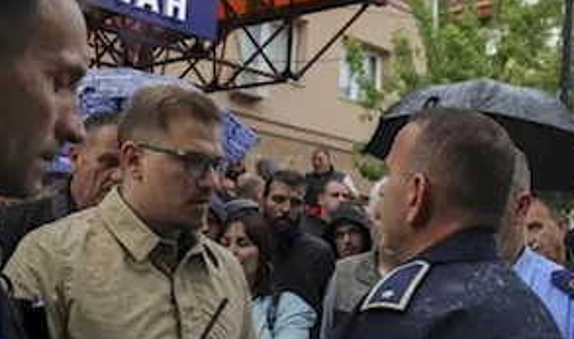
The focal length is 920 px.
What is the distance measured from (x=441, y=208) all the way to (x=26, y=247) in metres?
1.27

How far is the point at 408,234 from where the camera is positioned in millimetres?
2508

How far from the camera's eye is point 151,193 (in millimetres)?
3000

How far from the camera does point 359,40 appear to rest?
16852 millimetres

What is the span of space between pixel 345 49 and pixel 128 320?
46.4 ft

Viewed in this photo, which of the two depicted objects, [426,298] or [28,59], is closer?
[28,59]

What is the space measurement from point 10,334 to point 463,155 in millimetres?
1386

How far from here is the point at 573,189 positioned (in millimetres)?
5332

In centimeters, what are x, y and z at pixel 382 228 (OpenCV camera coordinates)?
(28, 17, 264)

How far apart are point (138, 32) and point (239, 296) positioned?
7618mm

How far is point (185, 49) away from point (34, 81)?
32.0 feet

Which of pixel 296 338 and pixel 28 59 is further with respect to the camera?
pixel 296 338

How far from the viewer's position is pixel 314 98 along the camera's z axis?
17097 millimetres

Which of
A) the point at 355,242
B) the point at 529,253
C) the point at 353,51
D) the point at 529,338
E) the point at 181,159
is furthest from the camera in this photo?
the point at 353,51

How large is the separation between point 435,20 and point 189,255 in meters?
15.7

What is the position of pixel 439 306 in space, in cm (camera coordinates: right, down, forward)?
(37, 33, 217)

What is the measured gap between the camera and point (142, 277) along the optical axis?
2.84m

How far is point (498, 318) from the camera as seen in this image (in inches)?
85.7

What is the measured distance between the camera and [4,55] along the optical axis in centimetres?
154

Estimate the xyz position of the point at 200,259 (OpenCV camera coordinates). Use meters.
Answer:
(-0.28, 0.30, 3.03)

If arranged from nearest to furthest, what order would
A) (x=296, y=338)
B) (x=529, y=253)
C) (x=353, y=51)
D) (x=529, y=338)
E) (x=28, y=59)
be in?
(x=28, y=59)
(x=529, y=338)
(x=529, y=253)
(x=296, y=338)
(x=353, y=51)

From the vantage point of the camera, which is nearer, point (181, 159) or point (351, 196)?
point (181, 159)

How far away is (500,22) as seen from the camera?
17760mm
